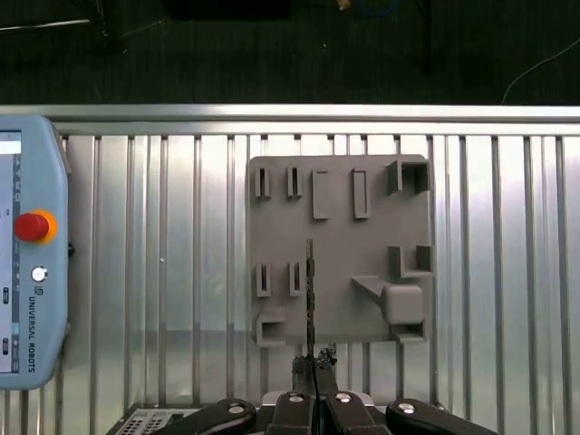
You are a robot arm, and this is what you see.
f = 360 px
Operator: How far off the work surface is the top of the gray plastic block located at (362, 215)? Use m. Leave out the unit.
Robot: 0.145
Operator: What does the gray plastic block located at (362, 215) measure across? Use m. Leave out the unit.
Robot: 0.202
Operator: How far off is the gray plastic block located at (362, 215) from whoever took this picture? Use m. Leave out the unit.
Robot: 0.405
